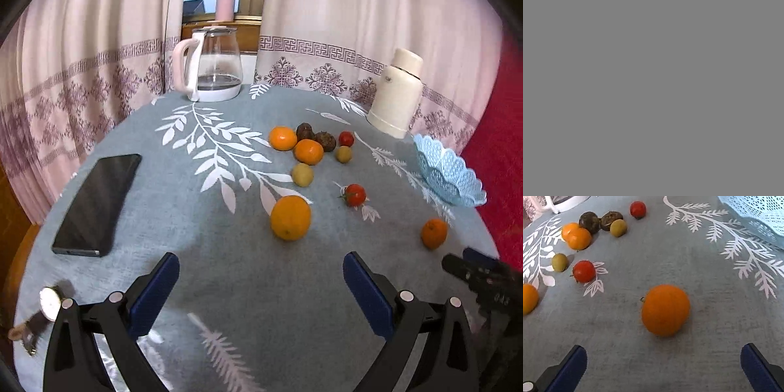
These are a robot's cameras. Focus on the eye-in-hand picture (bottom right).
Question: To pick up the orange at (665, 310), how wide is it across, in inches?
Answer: 1.4

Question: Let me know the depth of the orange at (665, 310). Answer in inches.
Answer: 5.3

